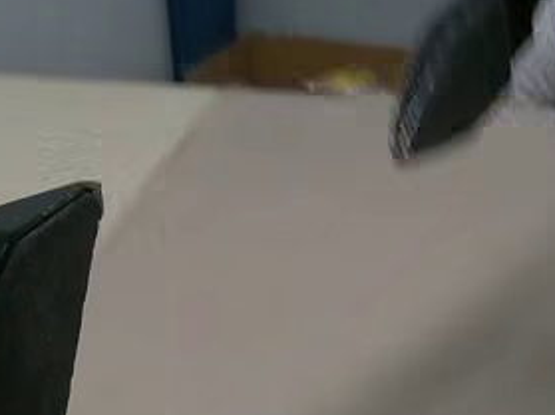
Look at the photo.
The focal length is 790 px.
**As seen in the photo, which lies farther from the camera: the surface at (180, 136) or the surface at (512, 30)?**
The surface at (180, 136).

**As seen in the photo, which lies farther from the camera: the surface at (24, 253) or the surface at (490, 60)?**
The surface at (490, 60).

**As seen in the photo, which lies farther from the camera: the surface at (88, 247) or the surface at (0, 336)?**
The surface at (88, 247).

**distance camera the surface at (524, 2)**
0.183 metres.

